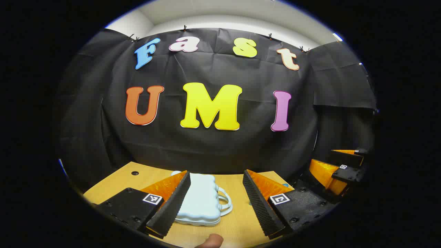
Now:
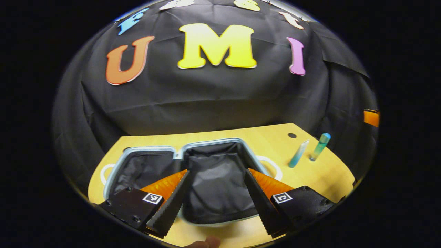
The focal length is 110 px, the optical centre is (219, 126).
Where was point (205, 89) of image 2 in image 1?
[197, 145]
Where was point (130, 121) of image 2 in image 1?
[140, 153]
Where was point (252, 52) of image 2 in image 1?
[237, 116]
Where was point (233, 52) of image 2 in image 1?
[222, 116]
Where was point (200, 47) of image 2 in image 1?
[197, 110]
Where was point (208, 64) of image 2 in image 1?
[201, 126]
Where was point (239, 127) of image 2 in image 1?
[224, 173]
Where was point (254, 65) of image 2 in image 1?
[237, 128]
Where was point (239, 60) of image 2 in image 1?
[225, 124]
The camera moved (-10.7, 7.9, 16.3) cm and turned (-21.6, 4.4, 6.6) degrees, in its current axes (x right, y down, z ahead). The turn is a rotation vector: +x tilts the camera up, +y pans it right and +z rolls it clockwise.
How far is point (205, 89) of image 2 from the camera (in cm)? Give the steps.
Same point in image 1: (197, 145)
Lens distortion: too large to triangulate
Estimated depth ≈ 42.7 cm
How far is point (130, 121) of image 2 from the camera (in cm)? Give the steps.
Same point in image 1: (140, 153)
Lens distortion: too large to triangulate
Estimated depth ≈ 43.2 cm
